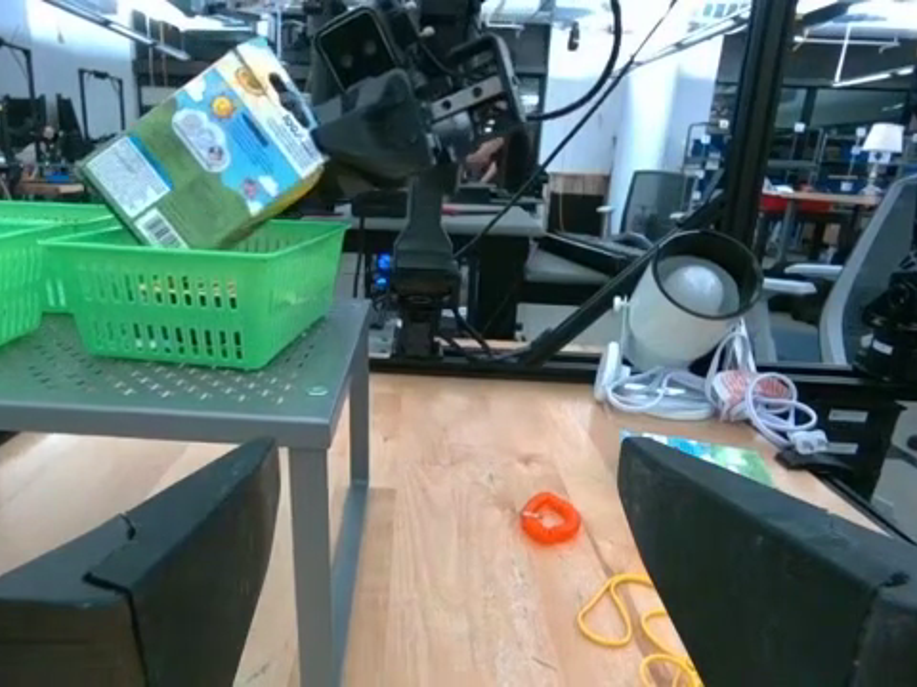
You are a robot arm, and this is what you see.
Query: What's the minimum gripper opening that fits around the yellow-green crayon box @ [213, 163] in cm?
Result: 10.0
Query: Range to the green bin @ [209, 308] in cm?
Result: 28.7
